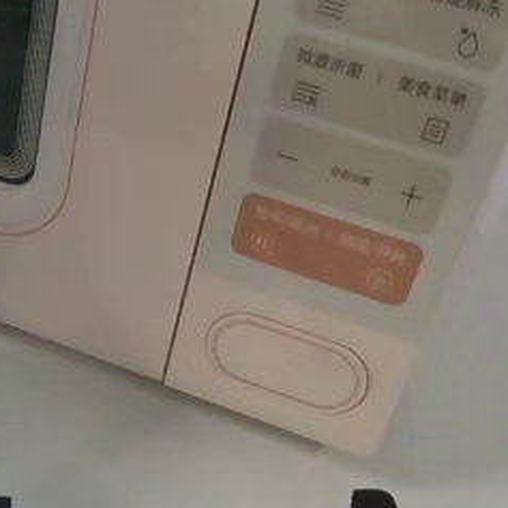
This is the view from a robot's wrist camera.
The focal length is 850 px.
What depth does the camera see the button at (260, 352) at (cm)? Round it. around 30 centimeters
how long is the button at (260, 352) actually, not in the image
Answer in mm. around 57 millimeters
